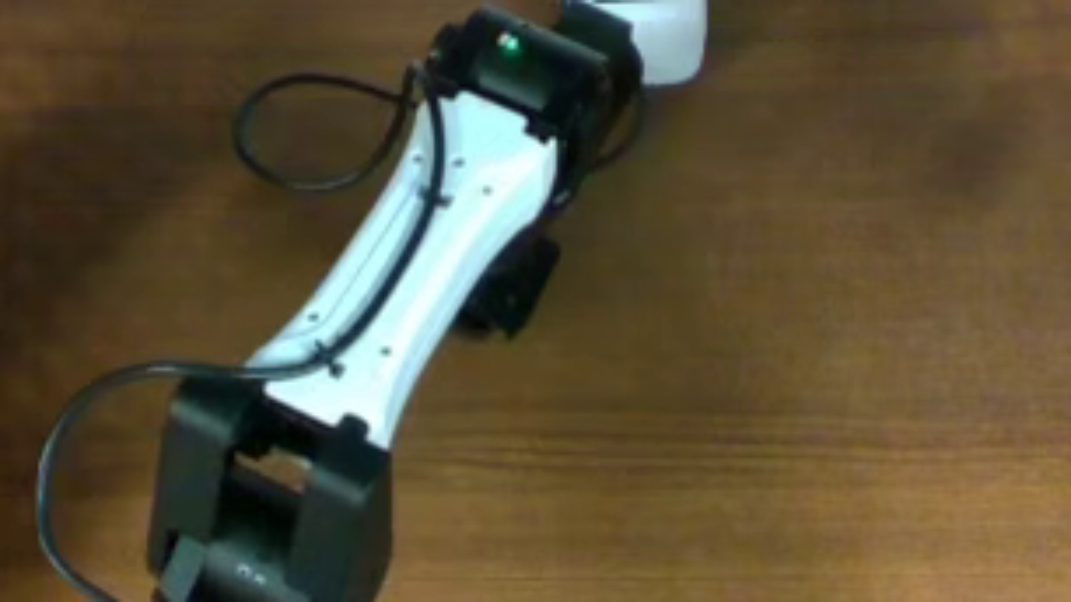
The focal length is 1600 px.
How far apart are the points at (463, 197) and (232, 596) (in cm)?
19.7
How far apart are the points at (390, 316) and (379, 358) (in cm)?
2.1
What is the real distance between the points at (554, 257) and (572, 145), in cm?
16.7
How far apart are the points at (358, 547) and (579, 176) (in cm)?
22.9
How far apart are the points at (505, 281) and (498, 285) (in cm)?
0.6
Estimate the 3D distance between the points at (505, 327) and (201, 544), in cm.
26.9
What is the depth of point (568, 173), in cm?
76.7
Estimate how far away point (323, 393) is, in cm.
63.9
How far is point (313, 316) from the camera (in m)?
0.658
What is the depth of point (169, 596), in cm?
67.4
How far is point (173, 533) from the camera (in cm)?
67.3
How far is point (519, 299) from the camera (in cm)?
89.4
